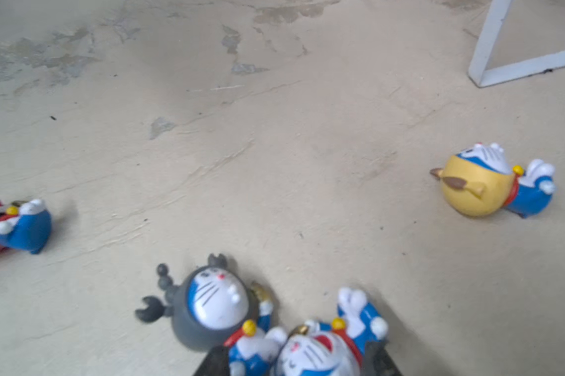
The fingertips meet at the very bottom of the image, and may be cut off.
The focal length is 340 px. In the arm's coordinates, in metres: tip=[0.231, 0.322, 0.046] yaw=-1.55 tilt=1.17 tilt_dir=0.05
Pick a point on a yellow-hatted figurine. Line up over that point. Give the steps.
Yellow-hatted figurine: at (482, 184)
Spot straight below the gripper: (294, 373)
Offset right in the image ≈ 0.077 m
Offset up in the image ≈ 0.062 m
Image right, in the arm's axes = (cos(yaw), sin(yaw)) = (cos(-1.55), sin(-1.55)) = (0.021, -1.000)
Image up, in the arm's axes = (-sin(yaw), cos(yaw)) = (1.000, 0.021)
Move = offset right * image right + offset up * image up = 0.077 * (0.021, -1.000) + 0.062 * (1.000, 0.021) = (0.064, -0.076) m
Target = tip + move = (0.231, 0.322) + (0.064, -0.076) = (0.295, 0.246) m
Distance to move = sqrt(0.064^2 + (-0.076)^2) = 0.099 m
Lined up before the move (within 0.02 m)? 0.099 >= 0.02, so no
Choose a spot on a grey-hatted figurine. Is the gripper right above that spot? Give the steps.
Grey-hatted figurine: at (210, 304)
Spot straight below the gripper: (294, 373)
Offset right in the image ≈ -0.029 m
Offset up in the image ≈ 0.021 m
Image right, in the arm's axes = (cos(yaw), sin(yaw)) = (cos(-1.55), sin(-1.55)) = (0.021, -1.000)
Image up, in the arm's axes = (-sin(yaw), cos(yaw)) = (1.000, 0.021)
Move = offset right * image right + offset up * image up = -0.029 * (0.021, -1.000) + 0.021 * (1.000, 0.021) = (0.020, 0.029) m
Target = tip + move = (0.231, 0.322) + (0.020, 0.029) = (0.251, 0.351) m
Distance to move = sqrt(0.020^2 + 0.029^2) = 0.035 m
Lined up (within 0.02 m)? 0.035 >= 0.02, so no
